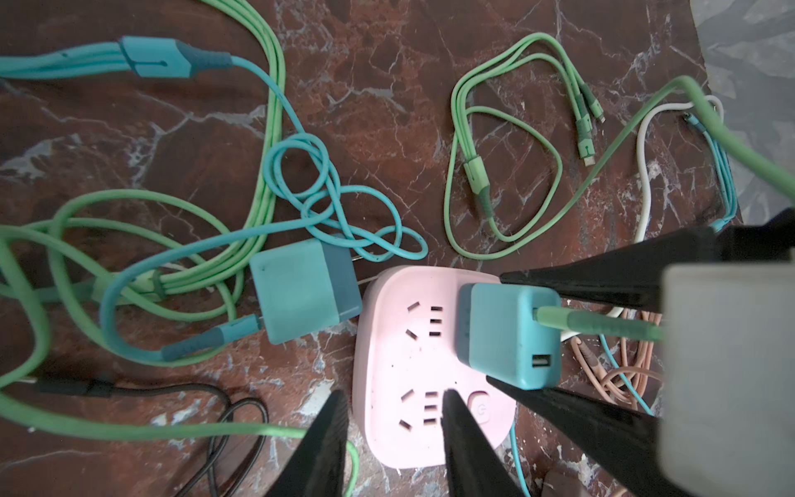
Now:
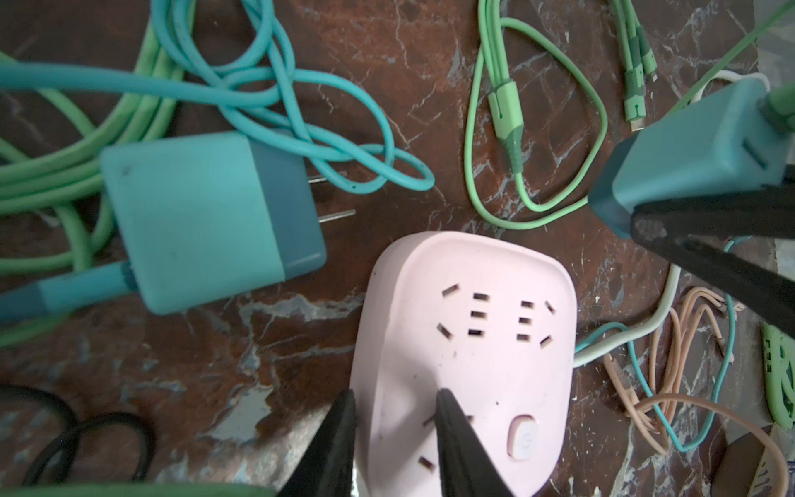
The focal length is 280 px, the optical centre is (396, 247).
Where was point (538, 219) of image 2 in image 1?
[510, 247]
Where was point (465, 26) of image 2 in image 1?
[443, 119]
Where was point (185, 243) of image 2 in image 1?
[291, 297]
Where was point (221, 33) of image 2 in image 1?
[291, 162]
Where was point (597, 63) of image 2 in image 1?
[550, 119]
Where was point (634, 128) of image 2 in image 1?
[587, 163]
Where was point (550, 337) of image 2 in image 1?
hidden
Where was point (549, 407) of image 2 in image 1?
hidden
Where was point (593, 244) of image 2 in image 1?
[560, 259]
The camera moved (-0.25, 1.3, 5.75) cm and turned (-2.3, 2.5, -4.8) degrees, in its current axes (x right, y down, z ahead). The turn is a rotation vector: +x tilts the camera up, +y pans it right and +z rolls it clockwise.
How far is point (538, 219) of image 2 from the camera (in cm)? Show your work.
Same point in image 1: (510, 247)
Lens distortion: small
With the camera's turn undone = (510, 247) rotated by (2.3, -2.5, 4.8) degrees = (496, 245)
Shift in x = 496 - 538 = -42 px
Pixels from centre = 496 - 396 = 100 px
Depth = (focal length * move right - pixels from centre * move ahead) / shift = (280 * (-0.25) - 100 * 5.75) / (-42) = (-70 - 575) / (-42) = -645 / (-42) = 15.4 cm
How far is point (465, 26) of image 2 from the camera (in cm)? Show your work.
Same point in image 1: (443, 119)
Lens distortion: small, but non-square pixels can throw off triangulation
Estimated depth: about 14.1 cm
